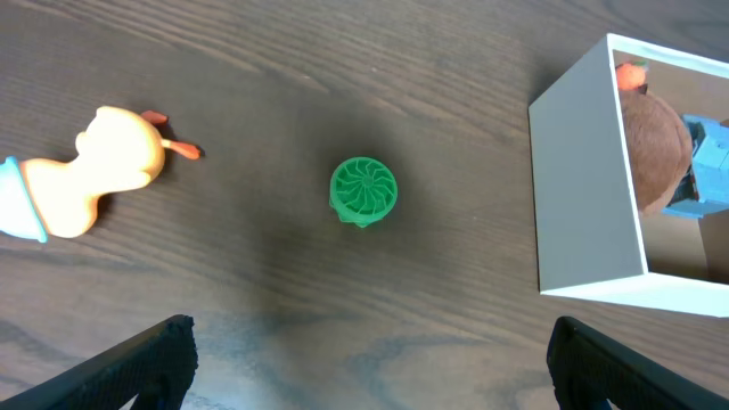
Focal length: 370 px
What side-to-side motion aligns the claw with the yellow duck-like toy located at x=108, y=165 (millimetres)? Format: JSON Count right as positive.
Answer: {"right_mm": -166}
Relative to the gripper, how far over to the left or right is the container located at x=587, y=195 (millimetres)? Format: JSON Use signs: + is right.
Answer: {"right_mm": 162}
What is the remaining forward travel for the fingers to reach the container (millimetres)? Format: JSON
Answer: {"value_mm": 176}
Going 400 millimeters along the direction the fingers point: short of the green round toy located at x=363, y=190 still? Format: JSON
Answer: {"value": false}
